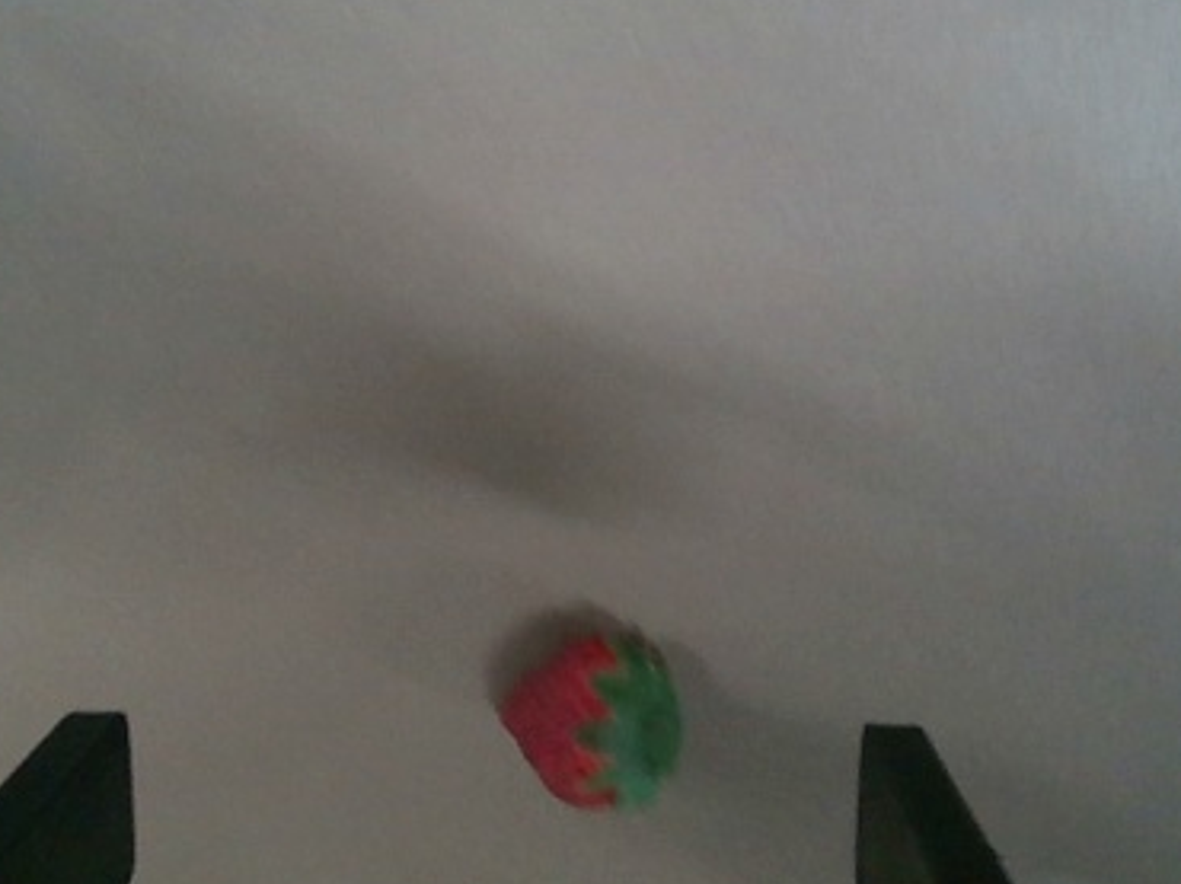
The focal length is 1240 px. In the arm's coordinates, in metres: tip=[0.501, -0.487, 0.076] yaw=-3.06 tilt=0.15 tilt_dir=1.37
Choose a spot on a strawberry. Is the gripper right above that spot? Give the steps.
Strawberry: pixel (588, 713)
Going straight down, the gripper lands at: (539, 548)
Error right in the picture ≈ 0.010 m
Error up in the picture ≈ -0.026 m
Picture right, in the arm's axes = (cos(yaw), sin(yaw)) = (cos(-3.06), sin(-3.06)) = (-0.997, -0.082)
Picture up, in the arm's axes = (-sin(yaw), cos(yaw)) = (0.082, -0.997)
Move = error right × picture right + error up × picture up = 0.010 × (-0.997, -0.082) + (-0.026) × (0.082, -0.997) = (-0.012, 0.025) m
Goal = tip + move = (0.501, -0.487) + (-0.012, 0.025) = (0.489, -0.462) m
Distance to move = √((-0.012)² + 0.025²) = 0.028 m
Lined up (within 0.02 m)? 0.028 ≥ 0.02, so no
